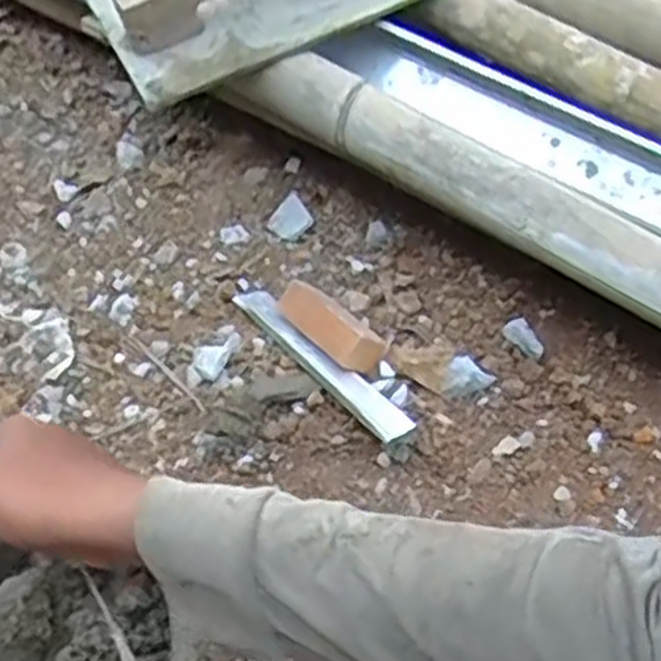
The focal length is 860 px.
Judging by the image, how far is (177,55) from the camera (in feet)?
2.796

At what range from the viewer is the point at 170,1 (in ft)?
2.648

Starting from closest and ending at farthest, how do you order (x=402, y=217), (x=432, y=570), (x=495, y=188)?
(x=432, y=570) < (x=495, y=188) < (x=402, y=217)

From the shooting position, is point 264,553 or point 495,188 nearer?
point 264,553

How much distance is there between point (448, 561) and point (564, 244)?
0.436 meters

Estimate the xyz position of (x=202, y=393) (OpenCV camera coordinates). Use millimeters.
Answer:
(-123, 62, 845)

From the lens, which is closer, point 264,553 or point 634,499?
point 264,553

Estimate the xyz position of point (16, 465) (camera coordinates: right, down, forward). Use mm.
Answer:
(-148, 65, 417)

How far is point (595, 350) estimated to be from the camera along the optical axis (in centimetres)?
84.6

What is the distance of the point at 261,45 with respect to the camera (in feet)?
2.825

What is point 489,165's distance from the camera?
30.57 inches

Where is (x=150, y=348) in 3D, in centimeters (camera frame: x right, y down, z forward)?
(-17.6, 2.0, 87.4)

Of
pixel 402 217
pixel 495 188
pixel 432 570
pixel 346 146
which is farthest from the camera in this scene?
pixel 402 217

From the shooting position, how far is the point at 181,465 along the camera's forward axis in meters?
0.819

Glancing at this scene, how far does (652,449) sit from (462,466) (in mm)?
184

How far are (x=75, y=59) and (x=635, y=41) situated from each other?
2.105 feet

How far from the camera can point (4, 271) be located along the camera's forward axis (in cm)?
94.5

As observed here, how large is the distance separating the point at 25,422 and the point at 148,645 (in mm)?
247

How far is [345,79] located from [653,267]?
33.2 centimetres

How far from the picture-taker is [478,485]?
79.3 centimetres

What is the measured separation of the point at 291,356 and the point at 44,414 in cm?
25.0

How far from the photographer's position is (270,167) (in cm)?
96.7

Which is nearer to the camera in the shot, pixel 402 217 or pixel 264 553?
pixel 264 553
